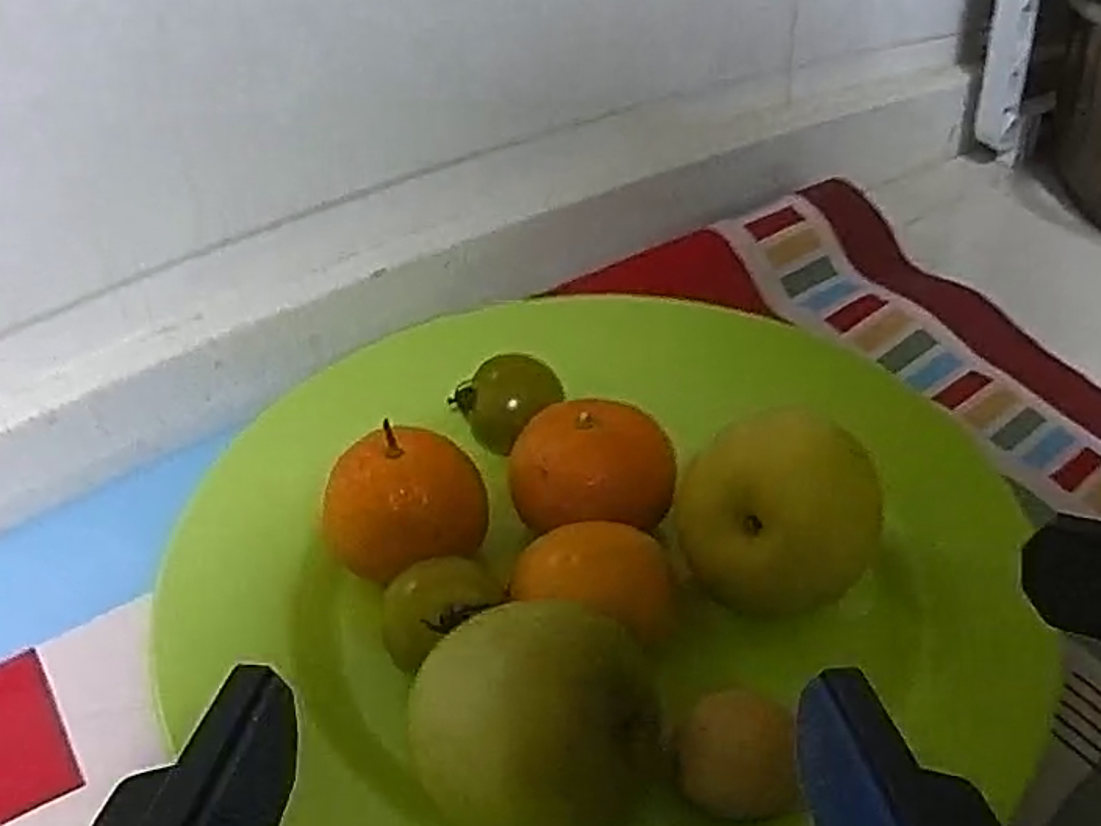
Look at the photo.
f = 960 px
Prompt: In relation to the large green apple at pixel (527,729), is the lime green plate at pixel (950,612) right or left in the image? Return JSON.
Response: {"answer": "right"}

Prompt: what sideways direction should the large yellow-green apple at pixel (778,513) move in to be centred in the image horizontally? Return JSON.
Response: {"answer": "left"}

Prompt: Is the large yellow-green apple at pixel (778,513) wider than what fits between fingers that open to 10 centimetres? Return JSON.
Response: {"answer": false}

Prompt: With the large yellow-green apple at pixel (778,513) as the reference, is the large green apple at pixel (527,729) down or up on screen? Return JSON.
Response: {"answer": "down"}

